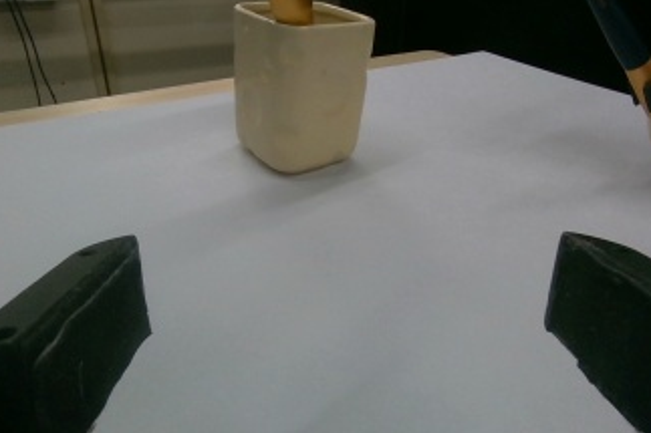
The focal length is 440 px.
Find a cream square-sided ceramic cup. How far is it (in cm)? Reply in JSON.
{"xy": [301, 63], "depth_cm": 28.1}
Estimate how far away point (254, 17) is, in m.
0.28
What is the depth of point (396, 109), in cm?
46.7
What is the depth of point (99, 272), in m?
0.08
